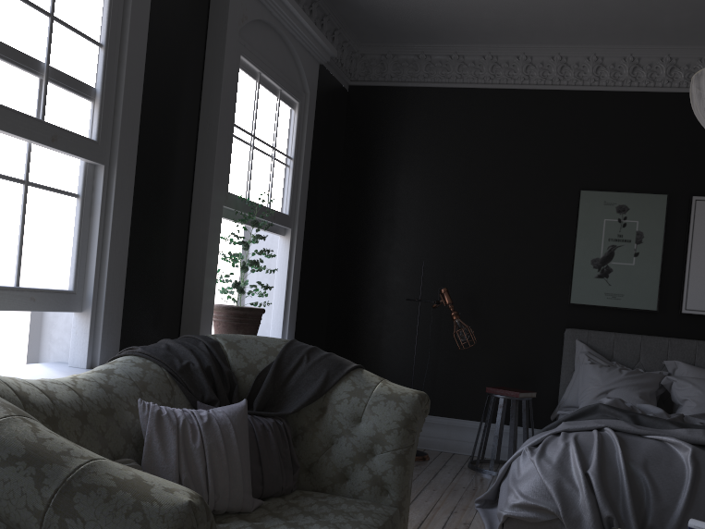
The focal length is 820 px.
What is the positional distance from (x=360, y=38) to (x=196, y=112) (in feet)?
11.0

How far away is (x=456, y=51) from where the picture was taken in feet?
26.2

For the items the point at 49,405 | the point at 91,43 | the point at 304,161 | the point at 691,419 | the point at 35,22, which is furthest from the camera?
the point at 304,161

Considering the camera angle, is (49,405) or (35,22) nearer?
(49,405)

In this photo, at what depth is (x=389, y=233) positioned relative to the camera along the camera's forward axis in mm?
8134

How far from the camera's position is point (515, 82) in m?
7.89

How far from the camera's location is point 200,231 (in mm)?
5120

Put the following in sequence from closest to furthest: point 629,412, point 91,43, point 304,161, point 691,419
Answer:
point 91,43 → point 629,412 → point 691,419 → point 304,161

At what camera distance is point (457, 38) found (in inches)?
307

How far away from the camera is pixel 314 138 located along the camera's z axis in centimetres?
742

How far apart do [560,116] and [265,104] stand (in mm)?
3153

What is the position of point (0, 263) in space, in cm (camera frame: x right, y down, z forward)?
(-147, -1, 342)

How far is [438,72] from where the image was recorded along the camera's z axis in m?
8.06

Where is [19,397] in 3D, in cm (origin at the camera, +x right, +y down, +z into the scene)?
(-108, 43, 264)

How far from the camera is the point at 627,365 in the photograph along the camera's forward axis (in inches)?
288

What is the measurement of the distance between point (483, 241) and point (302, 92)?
2360 millimetres

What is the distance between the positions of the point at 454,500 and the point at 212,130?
307 cm

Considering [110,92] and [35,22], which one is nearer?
[35,22]

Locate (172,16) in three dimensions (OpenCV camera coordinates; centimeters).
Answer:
(-103, -142, 476)

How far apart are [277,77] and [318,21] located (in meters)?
1.23

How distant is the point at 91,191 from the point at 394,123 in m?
4.66

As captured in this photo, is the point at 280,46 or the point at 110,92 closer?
the point at 110,92

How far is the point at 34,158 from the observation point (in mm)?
3602
